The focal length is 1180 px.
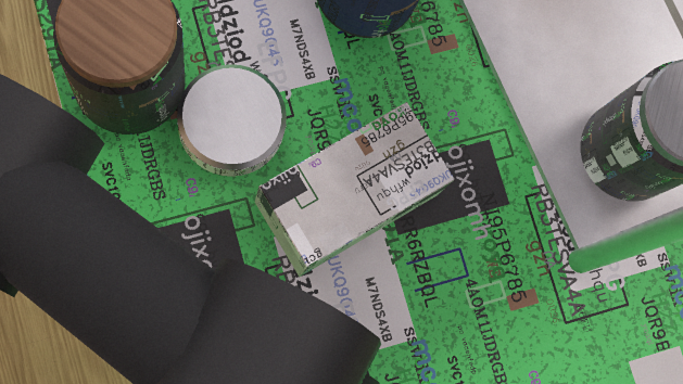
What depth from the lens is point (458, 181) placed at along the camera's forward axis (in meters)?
0.963

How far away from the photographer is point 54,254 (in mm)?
600

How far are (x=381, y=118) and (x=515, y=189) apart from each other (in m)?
0.147

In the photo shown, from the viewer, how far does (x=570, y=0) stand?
992mm

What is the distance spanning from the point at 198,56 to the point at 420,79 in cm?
18.4

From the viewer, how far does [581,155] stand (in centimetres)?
96.3

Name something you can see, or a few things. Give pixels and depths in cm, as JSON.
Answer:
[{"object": "can", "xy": [231, 119], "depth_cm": 91.5}]

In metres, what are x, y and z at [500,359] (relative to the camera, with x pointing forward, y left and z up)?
(0.942, -0.127, -0.134)

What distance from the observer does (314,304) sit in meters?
0.557

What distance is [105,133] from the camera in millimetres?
937

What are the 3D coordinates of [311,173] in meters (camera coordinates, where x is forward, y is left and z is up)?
(0.876, 0.023, 0.014)

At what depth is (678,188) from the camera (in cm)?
97.4

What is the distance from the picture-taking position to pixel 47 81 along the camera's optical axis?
1.646 metres
